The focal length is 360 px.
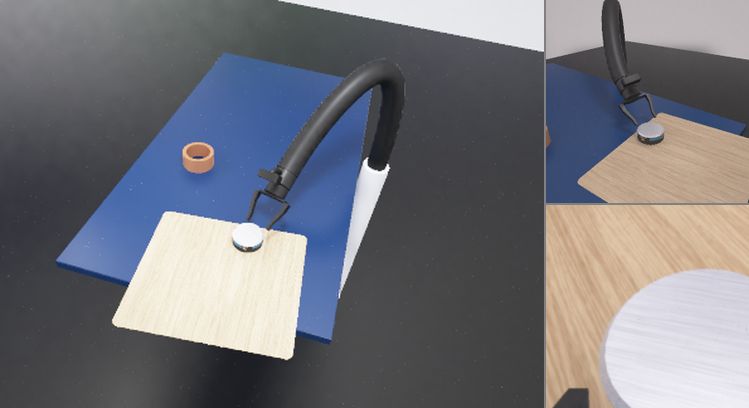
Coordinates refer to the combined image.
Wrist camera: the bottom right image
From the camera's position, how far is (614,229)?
10.59 inches

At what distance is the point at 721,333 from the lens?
5.78 inches

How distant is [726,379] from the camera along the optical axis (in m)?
0.13

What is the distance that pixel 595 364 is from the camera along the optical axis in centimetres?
19.5

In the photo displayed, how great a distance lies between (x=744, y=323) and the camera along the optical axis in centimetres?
14.7

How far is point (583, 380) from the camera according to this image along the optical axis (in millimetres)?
190

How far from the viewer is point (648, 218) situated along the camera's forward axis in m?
0.27

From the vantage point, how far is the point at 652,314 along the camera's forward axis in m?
0.16

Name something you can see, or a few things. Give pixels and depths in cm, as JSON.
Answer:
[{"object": "can", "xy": [702, 366], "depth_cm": 13.9}]
